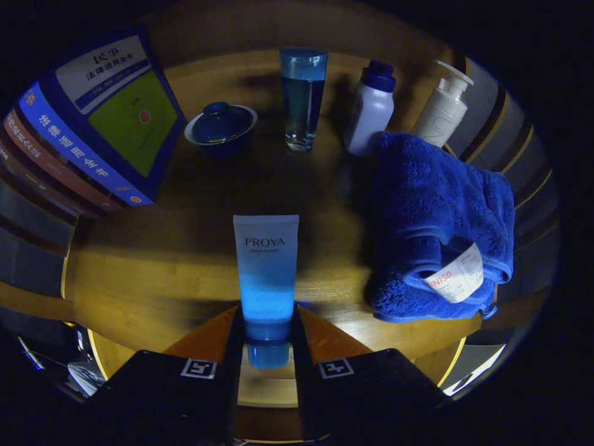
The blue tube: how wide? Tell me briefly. Around 0.030 metres, I'd say.
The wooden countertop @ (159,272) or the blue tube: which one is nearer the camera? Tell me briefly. The blue tube, I think.
